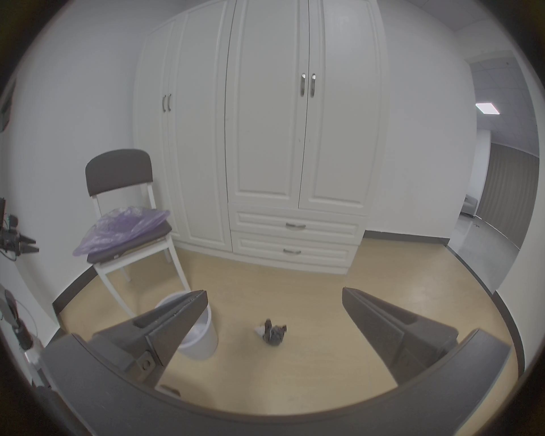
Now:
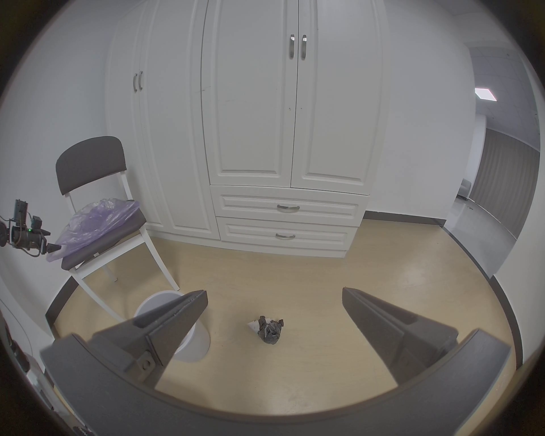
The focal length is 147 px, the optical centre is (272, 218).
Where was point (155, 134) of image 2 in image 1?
[181, 153]
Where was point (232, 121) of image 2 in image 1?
[250, 149]
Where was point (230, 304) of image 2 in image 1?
[238, 310]
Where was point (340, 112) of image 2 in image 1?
[343, 143]
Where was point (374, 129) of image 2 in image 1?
[373, 157]
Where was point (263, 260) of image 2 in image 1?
[271, 273]
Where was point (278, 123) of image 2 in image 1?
[289, 153]
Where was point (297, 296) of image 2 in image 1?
[300, 306]
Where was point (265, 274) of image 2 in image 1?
[272, 285]
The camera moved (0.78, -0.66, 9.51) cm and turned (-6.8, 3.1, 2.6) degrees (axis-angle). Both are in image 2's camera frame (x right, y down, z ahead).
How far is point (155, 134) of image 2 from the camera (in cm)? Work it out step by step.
In image 1: (181, 153)
Lens distortion: too large to triangulate
Estimated depth ≈ 56.8 cm
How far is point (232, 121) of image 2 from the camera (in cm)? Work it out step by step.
In image 1: (250, 149)
Lens distortion: too large to triangulate
Estimated depth ≈ 53.8 cm
